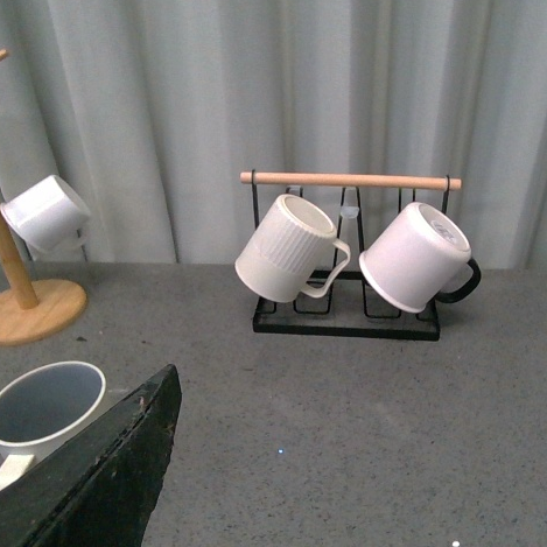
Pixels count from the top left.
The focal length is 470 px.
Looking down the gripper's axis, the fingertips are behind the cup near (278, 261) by three hundred fifty-six millimetres.
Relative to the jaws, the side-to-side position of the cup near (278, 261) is fifty-seven millimetres left.
